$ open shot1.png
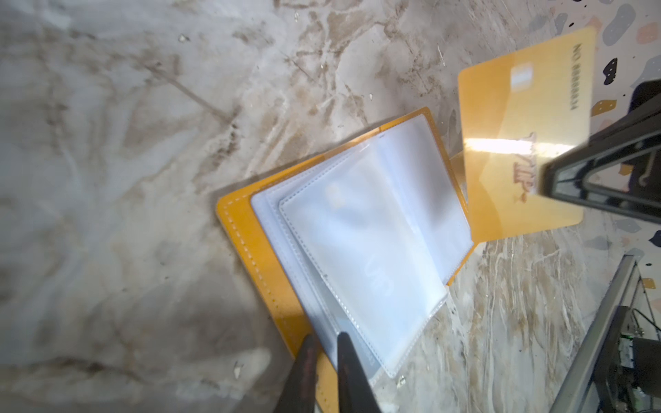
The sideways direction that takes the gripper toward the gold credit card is right.
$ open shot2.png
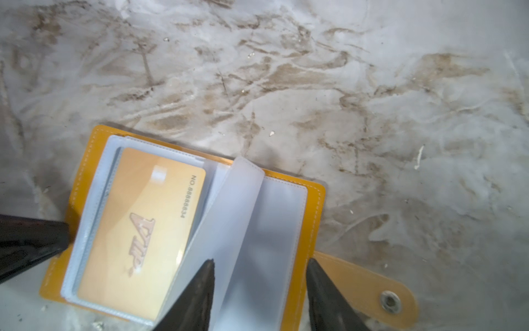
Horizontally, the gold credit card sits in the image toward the left.
